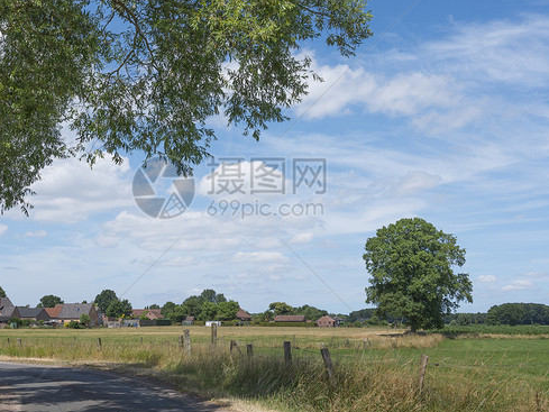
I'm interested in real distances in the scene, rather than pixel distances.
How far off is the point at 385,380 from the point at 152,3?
392 inches

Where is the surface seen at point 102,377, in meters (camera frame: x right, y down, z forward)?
(-5.88, 5.85, 19.31)

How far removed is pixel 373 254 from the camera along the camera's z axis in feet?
224

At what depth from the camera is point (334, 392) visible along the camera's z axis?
37.7 ft

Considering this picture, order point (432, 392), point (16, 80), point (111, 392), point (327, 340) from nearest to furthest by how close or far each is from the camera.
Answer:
point (432, 392) → point (16, 80) → point (111, 392) → point (327, 340)

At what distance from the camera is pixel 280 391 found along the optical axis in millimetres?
12976

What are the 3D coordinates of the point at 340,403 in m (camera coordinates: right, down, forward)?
(1.21, 3.67, 10.89)

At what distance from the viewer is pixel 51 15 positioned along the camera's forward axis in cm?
1168

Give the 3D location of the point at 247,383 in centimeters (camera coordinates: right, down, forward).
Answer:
(-71, 447, 1459)

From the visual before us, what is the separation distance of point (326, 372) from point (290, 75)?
695 cm

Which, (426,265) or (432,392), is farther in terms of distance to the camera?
(426,265)

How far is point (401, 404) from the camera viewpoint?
9668 millimetres

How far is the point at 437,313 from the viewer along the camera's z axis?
6524 centimetres

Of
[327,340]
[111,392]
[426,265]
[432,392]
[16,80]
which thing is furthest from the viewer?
[426,265]

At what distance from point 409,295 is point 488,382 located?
56702mm

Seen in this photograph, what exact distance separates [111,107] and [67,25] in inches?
112

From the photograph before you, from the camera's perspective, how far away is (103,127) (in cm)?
1391

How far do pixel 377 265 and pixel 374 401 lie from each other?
58723mm

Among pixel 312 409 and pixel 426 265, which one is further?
pixel 426 265

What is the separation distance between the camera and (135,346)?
31.4 meters

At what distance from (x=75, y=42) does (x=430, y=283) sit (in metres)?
56.9

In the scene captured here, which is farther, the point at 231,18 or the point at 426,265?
the point at 426,265

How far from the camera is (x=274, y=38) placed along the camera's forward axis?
1085 centimetres
